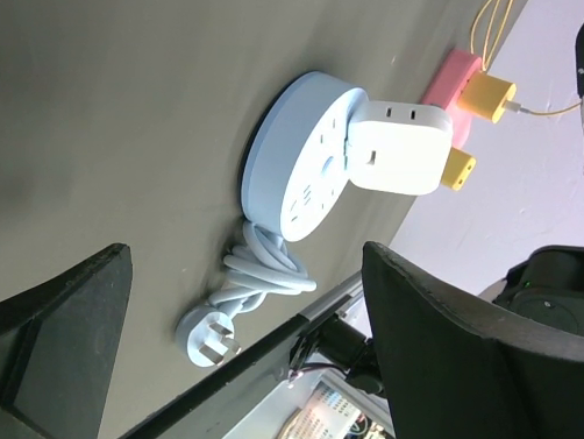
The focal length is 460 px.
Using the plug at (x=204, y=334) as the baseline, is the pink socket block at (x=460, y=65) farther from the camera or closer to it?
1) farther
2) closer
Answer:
1
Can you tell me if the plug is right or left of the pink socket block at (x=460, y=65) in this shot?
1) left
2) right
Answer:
1
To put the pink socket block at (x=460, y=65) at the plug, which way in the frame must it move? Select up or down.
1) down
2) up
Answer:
1
